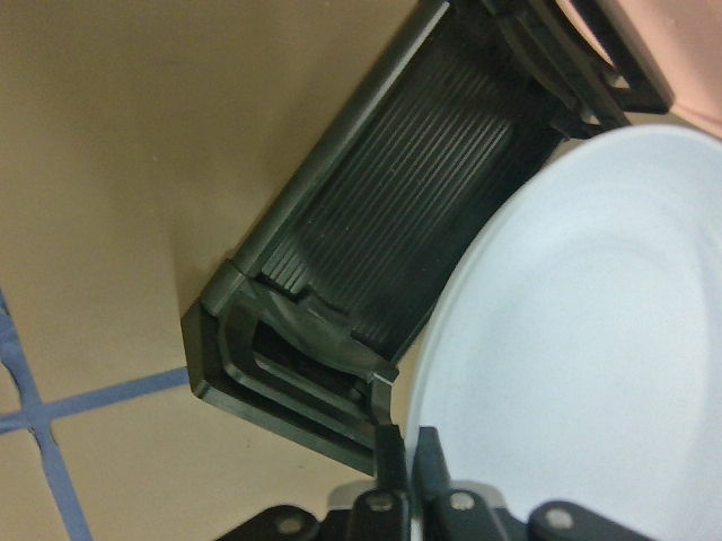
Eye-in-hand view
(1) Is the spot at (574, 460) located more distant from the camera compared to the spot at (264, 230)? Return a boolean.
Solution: false
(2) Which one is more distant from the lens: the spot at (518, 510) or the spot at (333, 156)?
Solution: the spot at (333, 156)
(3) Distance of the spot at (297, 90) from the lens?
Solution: ~25.3 centimetres
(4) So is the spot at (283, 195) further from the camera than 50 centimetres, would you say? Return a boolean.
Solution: false
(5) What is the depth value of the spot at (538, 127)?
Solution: ~28.8 centimetres
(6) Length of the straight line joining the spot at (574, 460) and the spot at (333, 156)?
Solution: ~16.7 centimetres
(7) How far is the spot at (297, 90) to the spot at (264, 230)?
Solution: ~7.0 centimetres
